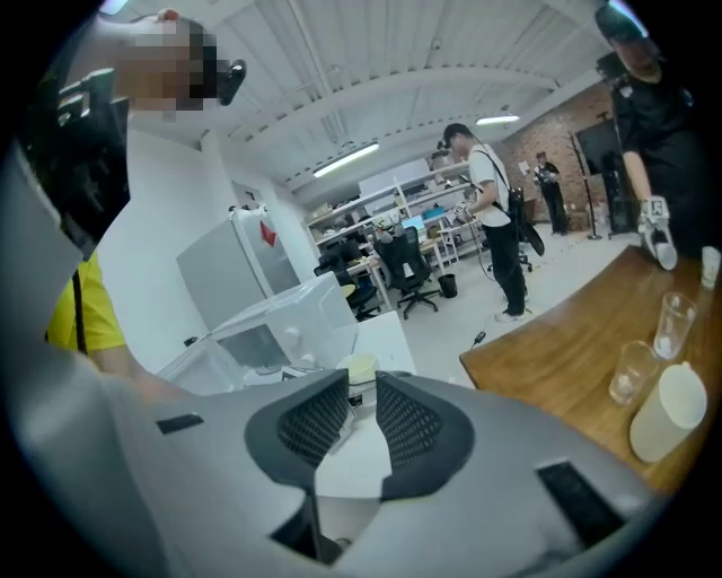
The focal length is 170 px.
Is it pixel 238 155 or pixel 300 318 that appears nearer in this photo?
pixel 300 318

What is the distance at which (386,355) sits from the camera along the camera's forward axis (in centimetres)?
46.4

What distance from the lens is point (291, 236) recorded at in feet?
8.68

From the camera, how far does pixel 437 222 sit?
10.726 feet

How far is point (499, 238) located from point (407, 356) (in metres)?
1.26

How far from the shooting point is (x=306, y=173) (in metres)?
3.14

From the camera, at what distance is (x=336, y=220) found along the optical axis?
13.199ft

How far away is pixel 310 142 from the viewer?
7.326 feet

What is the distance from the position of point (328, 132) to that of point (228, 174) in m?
1.80

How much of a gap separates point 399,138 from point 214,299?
400.1 centimetres

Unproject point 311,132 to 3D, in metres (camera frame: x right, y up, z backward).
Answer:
(-0.749, 2.320, -1.988)

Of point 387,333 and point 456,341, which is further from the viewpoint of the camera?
point 456,341

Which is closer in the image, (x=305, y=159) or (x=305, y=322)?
(x=305, y=322)

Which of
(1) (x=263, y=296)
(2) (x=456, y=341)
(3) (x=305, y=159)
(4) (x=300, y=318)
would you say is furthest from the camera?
(3) (x=305, y=159)

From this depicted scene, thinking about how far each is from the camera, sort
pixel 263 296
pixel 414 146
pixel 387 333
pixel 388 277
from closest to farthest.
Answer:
pixel 387 333 < pixel 263 296 < pixel 388 277 < pixel 414 146

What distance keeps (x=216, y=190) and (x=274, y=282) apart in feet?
4.41

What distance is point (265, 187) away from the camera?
1896 millimetres

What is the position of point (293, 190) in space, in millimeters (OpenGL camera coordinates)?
(-1540, 2193, -3416)

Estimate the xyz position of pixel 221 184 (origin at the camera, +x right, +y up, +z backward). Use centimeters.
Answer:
(-133.6, 97.6, -120.5)

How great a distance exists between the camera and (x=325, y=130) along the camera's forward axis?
6.728 ft

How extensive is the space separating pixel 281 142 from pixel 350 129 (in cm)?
114.1

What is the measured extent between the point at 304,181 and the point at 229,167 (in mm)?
2231

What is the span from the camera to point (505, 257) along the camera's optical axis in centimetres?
109.9
